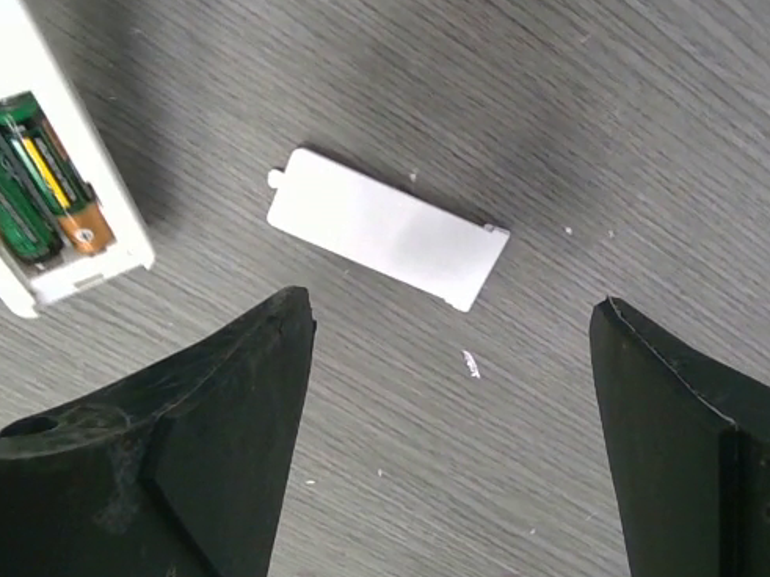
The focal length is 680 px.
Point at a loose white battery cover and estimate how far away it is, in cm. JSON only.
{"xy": [388, 228], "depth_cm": 18.4}
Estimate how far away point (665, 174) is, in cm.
18.1
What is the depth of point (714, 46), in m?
0.168
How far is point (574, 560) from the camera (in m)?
0.235
